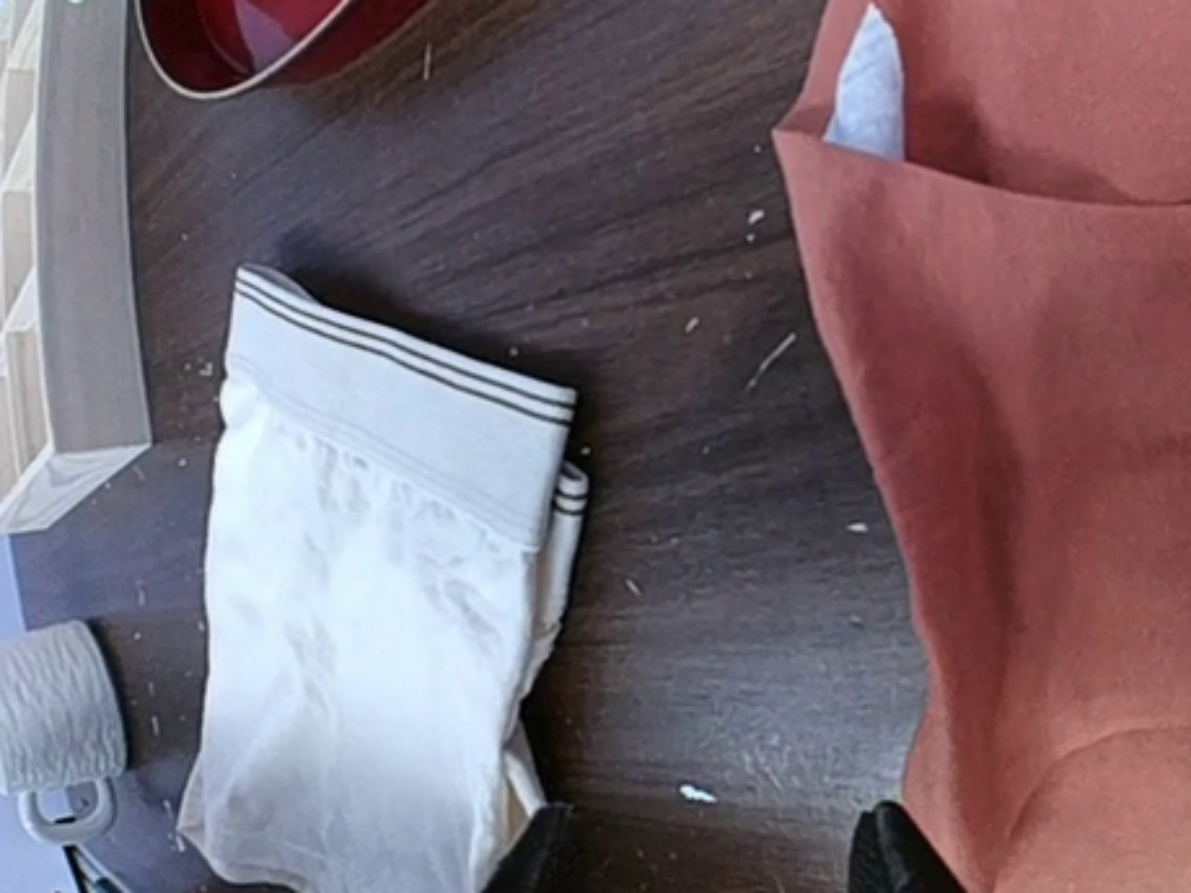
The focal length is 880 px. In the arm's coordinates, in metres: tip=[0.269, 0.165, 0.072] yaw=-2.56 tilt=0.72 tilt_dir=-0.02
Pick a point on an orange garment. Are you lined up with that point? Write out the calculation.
Orange garment: pixel (1166, 262)
Spot straight below the gripper: (933, 675)
Error right in the picture ≈ 0.040 m
Error up in the picture ≈ 0.068 m
Picture right, in the arm's axes = (cos(yaw), sin(yaw)) = (cos(-2.56), sin(-2.56)) = (-0.836, -0.549)
Picture up, in the arm's axes = (-sin(yaw), cos(yaw)) = (0.549, -0.836)
Move = error right * picture right + error up * picture up = 0.040 * (-0.836, -0.549) + 0.068 * (0.549, -0.836) = (0.004, -0.079) m
Goal = tip + move = (0.269, 0.165) + (0.004, -0.079) = (0.273, 0.086) m
Length of the move = sqrt(0.004^2 + (-0.079)^2) = 0.079 m
Lined up (within 0.02 m)? 0.079 >= 0.02, so no
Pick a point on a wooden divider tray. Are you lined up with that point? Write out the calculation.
Wooden divider tray: pixel (55, 374)
Spot straight below the gripper: (933, 675)
Error right in the picture ≈ -0.356 m
Error up in the picture ≈ 0.055 m
Picture right, in the arm's axes = (cos(yaw), sin(yaw)) = (cos(-2.56), sin(-2.56)) = (-0.836, -0.549)
Picture up, in the arm's axes = (-sin(yaw), cos(yaw)) = (0.549, -0.836)
Move = error right * picture right + error up * picture up = -0.356 * (-0.836, -0.549) + 0.055 * (0.549, -0.836) = (0.328, 0.149) m
Goal = tip + move = (0.269, 0.165) + (0.328, 0.149) = (0.597, 0.314) m
Length of the move = sqrt(0.328^2 + 0.149^2) = 0.360 m
Lined up (within 0.02 m)? 0.360 >= 0.02, so no
